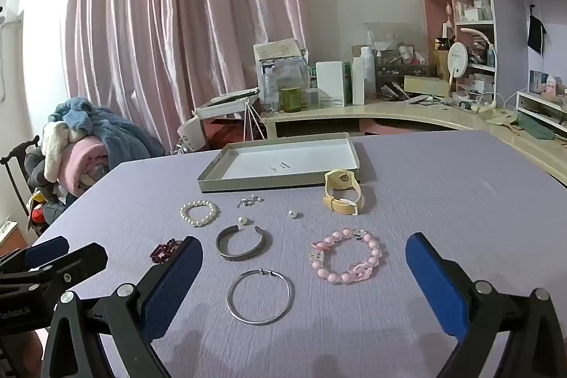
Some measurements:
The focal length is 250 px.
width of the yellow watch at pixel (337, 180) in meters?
0.059 meters.
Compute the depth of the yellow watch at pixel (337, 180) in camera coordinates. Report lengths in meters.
0.390 meters.
